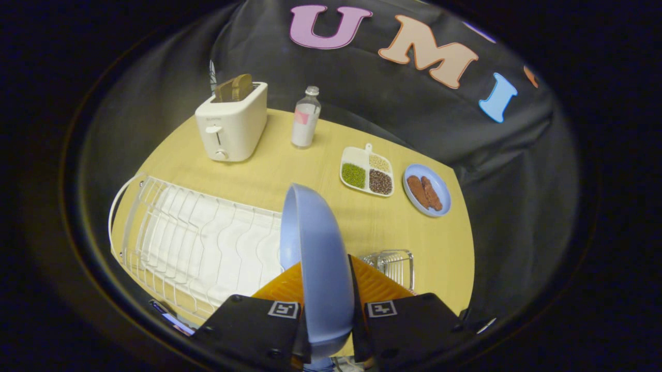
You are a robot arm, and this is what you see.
Depth estimate for the table at column 445, row 253, please.
a: 40.1 centimeters
b: 19.6 centimeters
c: 4.7 centimeters
d: 9.6 centimeters
a
Depth estimate for point column 438, row 253, please.
a: 39.7 centimeters
b: 69.4 centimeters
c: 121.5 centimeters
a
Depth estimate for the white dish rack at column 196, row 243, please.
a: 12.2 centimeters
b: 45.9 centimeters
c: 23.6 centimeters
c
Depth estimate for point column 379, row 278, please.
a: 9.8 centimeters
b: 5.3 centimeters
c: 2.9 centimeters
a
Depth estimate for the toaster at column 231, row 121, please.
a: 26.6 centimeters
b: 14.7 centimeters
c: 48.0 centimeters
d: 8.2 centimeters
a
Depth estimate for the bottle at column 305, row 118, please.
a: 138.7 centimeters
b: 19.0 centimeters
c: 36.9 centimeters
d: 71.5 centimeters
c
Which is closer: point column 278, row 105, point column 433, row 280?
a: point column 278, row 105
b: point column 433, row 280
b
I'd like the distance from the camera to point column 213, row 191.
a: 136.9 centimeters
b: 65.7 centimeters
c: 31.6 centimeters
d: 285.0 centimeters
c
